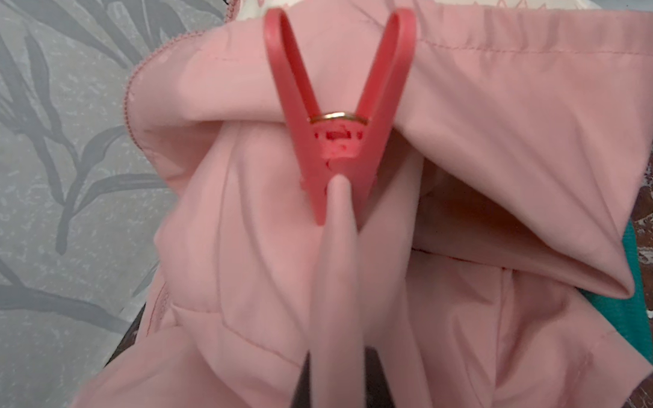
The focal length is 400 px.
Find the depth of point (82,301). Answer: 24.5 inches.
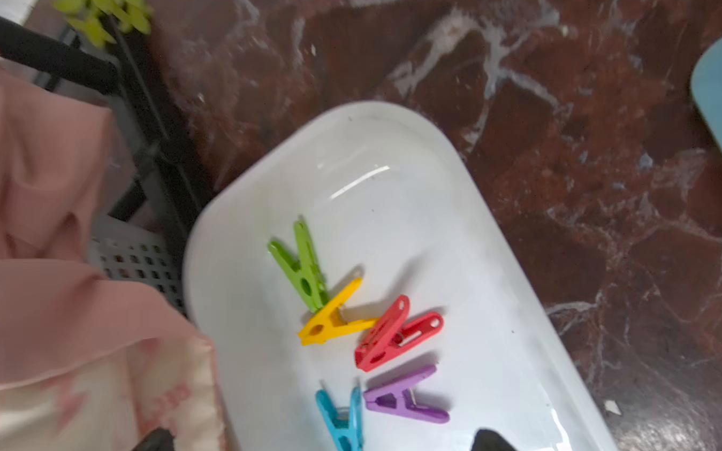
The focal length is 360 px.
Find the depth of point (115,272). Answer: 7.8 inches.
